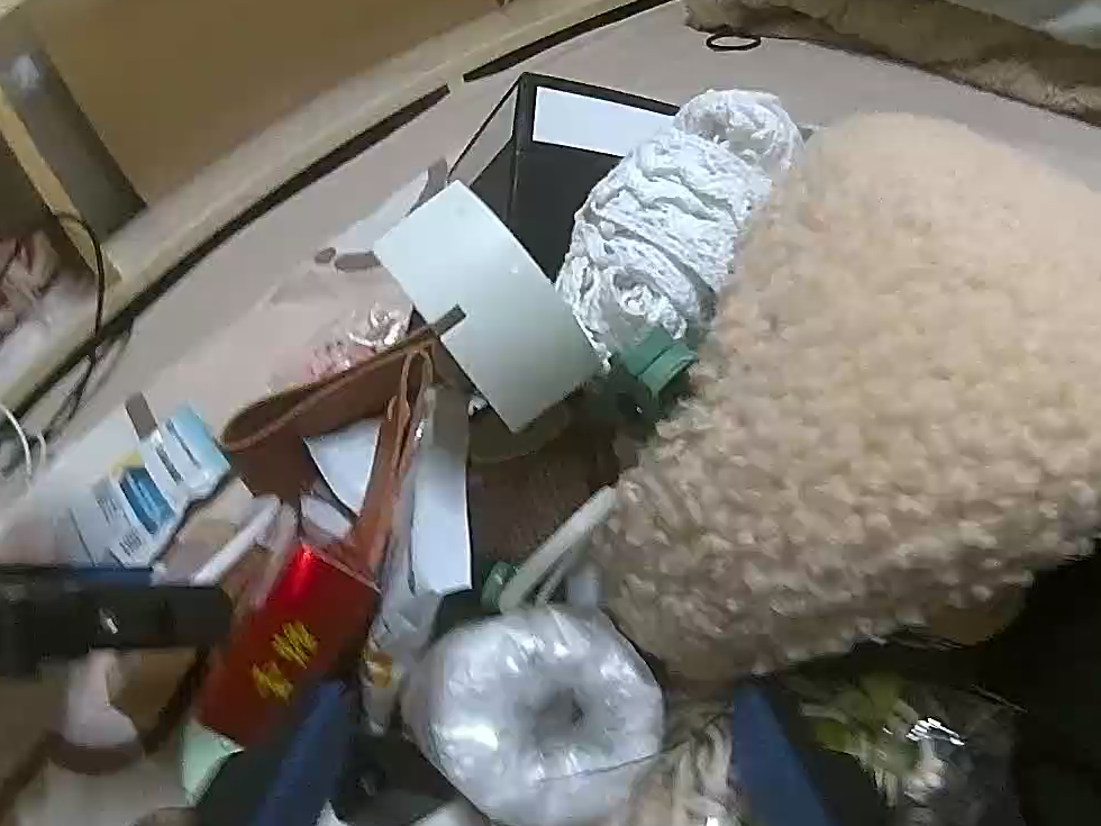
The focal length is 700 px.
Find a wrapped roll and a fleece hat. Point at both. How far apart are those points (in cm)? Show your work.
Wrapped roll: at (536, 715), depth ≈ 11.9 cm
Fleece hat: at (906, 399), depth ≈ 8.3 cm
Difference across the image ≈ 7.1 cm
Depth difference = 11.9 − 8.3 = 3.6 cm
Distance = √(difference across the image² + depth difference²) = √(7.1² + 3.6²) = 8.0 cm
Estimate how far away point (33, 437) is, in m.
0.38
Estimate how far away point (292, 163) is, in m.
0.49
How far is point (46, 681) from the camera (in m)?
0.23
